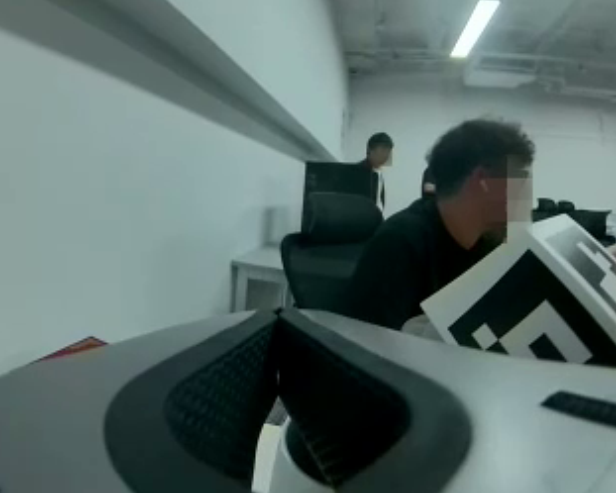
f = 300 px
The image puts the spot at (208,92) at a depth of 0.926 metres.
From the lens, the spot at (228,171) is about 1.177 metres away.
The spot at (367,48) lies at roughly 3.707 metres from the camera.
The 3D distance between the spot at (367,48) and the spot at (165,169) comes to 4.162 metres.
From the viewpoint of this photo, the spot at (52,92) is 0.389 metres away.
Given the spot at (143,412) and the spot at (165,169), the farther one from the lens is the spot at (165,169).
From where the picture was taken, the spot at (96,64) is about 0.459 metres away.
